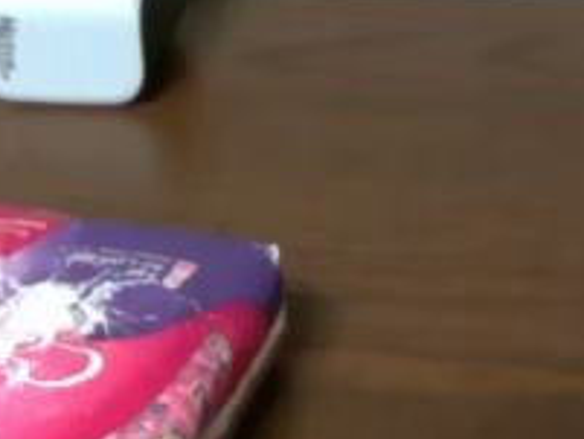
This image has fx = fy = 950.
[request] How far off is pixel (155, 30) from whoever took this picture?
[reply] That's 49.1 cm.
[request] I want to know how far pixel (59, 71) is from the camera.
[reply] Somewhere near 48.4 cm.
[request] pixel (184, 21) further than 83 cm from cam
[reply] No
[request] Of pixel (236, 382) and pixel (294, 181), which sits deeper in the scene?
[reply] That would be pixel (294, 181).
